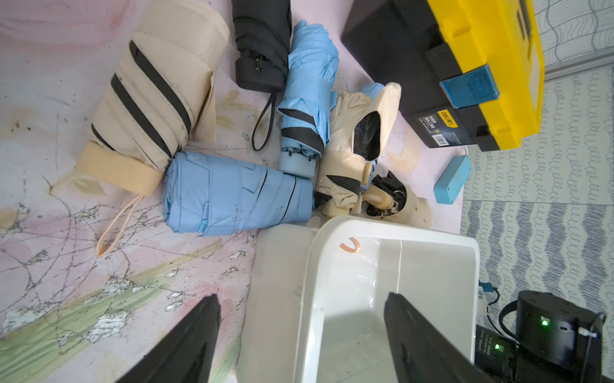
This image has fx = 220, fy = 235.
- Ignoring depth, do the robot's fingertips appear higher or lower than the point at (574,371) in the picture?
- higher
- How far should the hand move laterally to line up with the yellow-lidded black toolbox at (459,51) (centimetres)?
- 20.1 cm to the right
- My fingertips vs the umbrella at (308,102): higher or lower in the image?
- lower
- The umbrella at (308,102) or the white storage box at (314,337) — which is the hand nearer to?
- the white storage box
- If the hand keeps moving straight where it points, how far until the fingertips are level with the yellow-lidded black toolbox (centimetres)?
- approximately 25.6 cm
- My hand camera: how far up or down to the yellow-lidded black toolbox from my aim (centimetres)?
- 10.9 cm up
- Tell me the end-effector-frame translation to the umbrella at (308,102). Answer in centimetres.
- 0.7 cm to the right, 5.6 cm up and 20.0 cm forward
